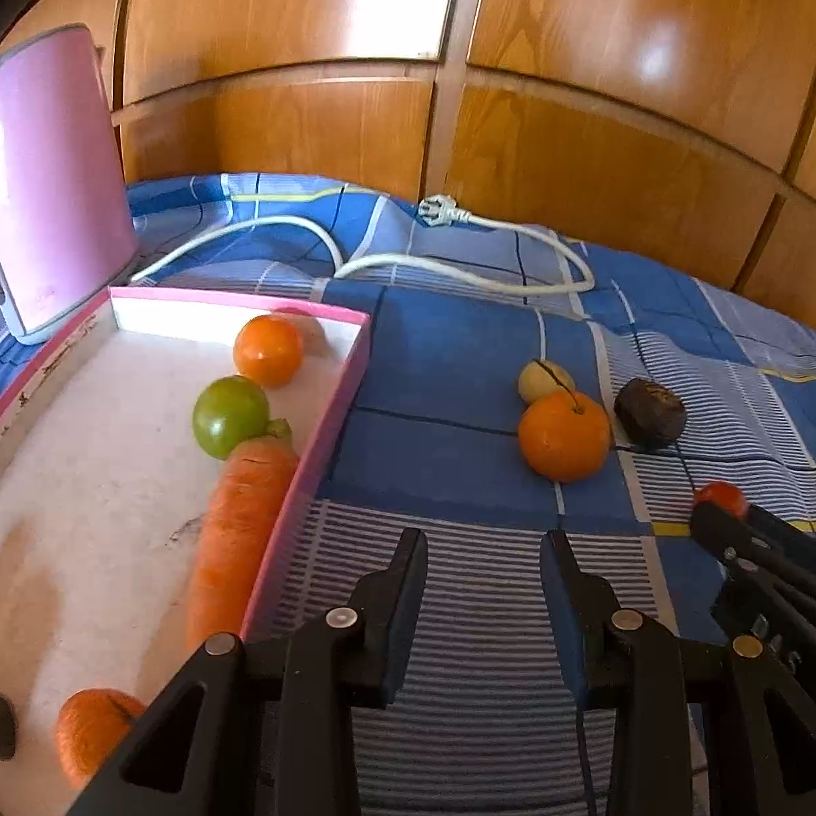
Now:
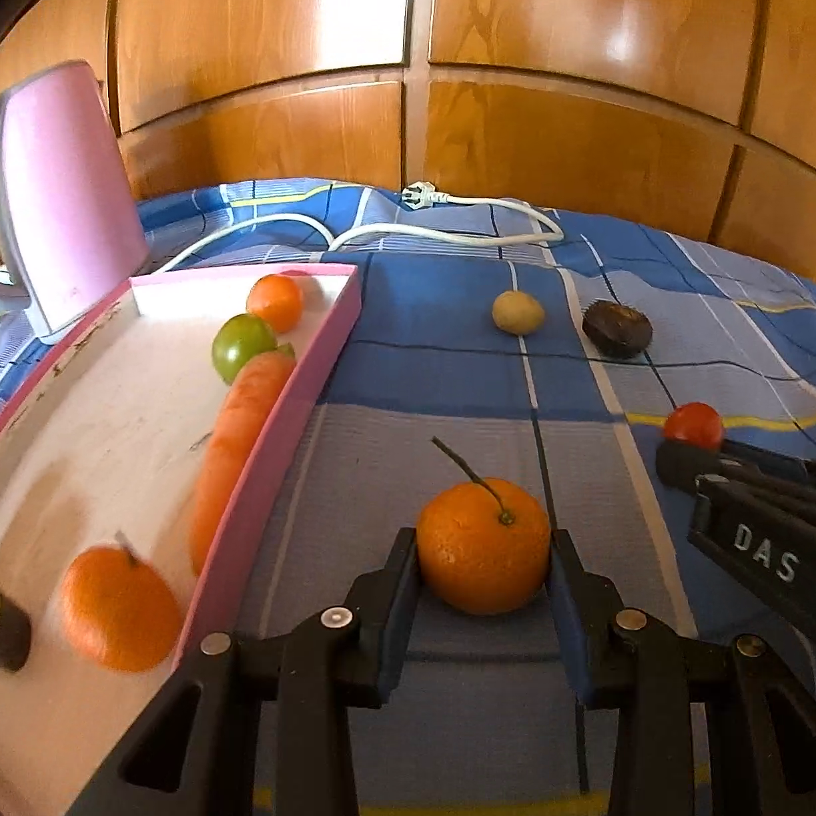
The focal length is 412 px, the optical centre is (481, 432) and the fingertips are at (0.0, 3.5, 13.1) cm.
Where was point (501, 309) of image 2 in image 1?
[528, 379]
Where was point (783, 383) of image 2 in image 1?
[802, 474]
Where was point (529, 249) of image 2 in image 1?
[557, 296]
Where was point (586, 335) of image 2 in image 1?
[617, 416]
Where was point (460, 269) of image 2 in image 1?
[482, 314]
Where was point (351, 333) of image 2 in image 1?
[356, 395]
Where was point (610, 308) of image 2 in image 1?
[646, 390]
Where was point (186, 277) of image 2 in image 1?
[171, 298]
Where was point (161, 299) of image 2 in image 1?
[142, 315]
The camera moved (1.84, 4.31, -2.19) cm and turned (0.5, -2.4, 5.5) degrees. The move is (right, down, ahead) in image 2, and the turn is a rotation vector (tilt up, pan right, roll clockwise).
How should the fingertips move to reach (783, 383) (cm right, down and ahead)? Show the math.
In image 1: (802, 474)
Lens distortion: too large to triangulate
Depth ≈ 22.8 cm
Right of the camera ≈ 21.1 cm
Down from the camera ≈ -3.4 cm
From the fingertips = (right, down, depth) - fingertips = (21.1, -3.4, 22.8) - (0.0, 3.5, 13.1) = (21.1, -6.9, 9.7) cm
Would closing now pinch that exact spot? no
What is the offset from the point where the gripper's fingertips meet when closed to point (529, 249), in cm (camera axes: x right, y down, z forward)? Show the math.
In image 1: (557, 296)
Lens distortion: too large to triangulate
Depth ≈ 30.1 cm
Right of the camera ≈ 3.8 cm
Down from the camera ≈ -14.5 cm
From the fingertips = (right, down, depth) - fingertips = (3.8, -14.5, 30.1) - (0.0, 3.5, 13.1) = (3.8, -18.0, 17.0) cm
Would closing now pinch that exact spot? no
